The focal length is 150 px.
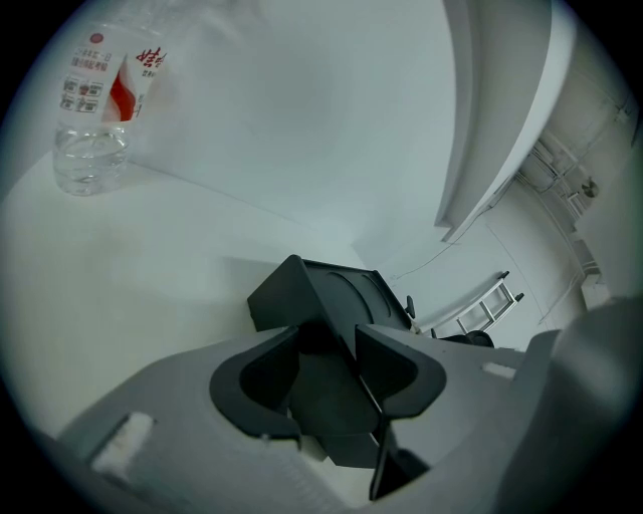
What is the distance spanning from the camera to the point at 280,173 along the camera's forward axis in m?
0.226

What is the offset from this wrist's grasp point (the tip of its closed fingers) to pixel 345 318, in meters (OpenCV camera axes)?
(0.010, -0.002, 0.006)

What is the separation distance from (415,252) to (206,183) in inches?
75.63

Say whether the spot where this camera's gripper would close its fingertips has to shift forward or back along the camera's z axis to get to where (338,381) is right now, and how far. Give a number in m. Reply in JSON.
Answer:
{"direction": "back", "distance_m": 0.031}

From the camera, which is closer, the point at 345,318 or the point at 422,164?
the point at 345,318

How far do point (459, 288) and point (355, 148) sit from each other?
207.6cm

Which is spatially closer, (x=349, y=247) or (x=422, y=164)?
(x=422, y=164)

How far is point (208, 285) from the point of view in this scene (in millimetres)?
116

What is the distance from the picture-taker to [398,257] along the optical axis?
1.493 m

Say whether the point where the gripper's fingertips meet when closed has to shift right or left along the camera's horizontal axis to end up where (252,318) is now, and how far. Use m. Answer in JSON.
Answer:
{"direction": "left", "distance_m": 0.072}

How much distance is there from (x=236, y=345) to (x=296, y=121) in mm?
251

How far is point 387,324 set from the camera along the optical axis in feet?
0.491

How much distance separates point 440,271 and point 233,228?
6.866 ft

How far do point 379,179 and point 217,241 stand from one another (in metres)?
0.387

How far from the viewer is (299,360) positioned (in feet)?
0.313

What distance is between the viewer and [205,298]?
108mm

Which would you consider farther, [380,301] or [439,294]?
[439,294]

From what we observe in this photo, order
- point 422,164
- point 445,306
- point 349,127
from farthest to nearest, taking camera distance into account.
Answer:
point 445,306, point 422,164, point 349,127

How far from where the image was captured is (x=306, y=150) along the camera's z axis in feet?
0.698

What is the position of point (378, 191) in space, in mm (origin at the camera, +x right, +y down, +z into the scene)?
(159, -184, 404)

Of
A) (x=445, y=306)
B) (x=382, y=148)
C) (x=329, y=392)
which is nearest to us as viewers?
(x=329, y=392)

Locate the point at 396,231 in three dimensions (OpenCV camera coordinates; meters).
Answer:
(0.407, -0.131, 0.788)

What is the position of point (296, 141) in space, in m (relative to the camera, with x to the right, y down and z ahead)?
(-0.039, -0.169, 0.192)

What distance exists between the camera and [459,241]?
1501 mm

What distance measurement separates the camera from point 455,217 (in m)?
0.969

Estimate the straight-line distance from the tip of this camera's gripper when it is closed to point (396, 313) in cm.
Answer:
12.7

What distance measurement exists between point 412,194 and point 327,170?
43.4 cm
